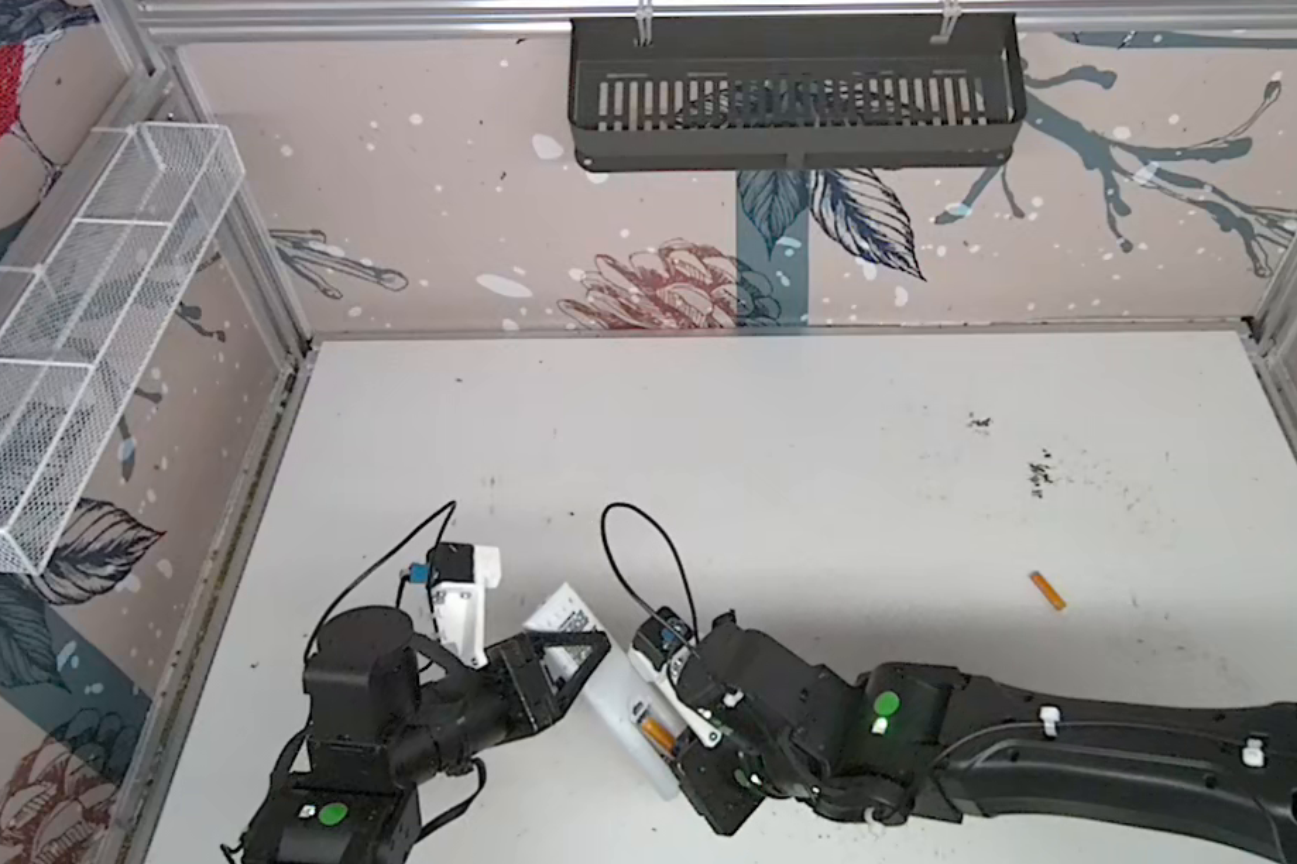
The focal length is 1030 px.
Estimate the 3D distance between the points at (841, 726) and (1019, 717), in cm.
11.7
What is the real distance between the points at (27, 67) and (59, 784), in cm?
60.5
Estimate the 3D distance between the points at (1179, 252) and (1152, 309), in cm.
9.1
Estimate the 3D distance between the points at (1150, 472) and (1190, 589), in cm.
14.8
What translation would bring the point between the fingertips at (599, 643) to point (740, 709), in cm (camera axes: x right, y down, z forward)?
10.7, -0.6, -20.3
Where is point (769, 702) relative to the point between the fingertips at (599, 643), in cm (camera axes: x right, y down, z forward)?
12.4, -0.9, -20.1
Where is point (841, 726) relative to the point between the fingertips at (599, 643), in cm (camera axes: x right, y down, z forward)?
16.8, 1.1, -17.8
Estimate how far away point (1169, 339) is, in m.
1.244
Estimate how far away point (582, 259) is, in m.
1.225
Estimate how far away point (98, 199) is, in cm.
86.8
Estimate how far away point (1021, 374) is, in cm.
121.9
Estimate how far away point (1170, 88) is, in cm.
105.1
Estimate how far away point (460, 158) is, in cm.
112.1
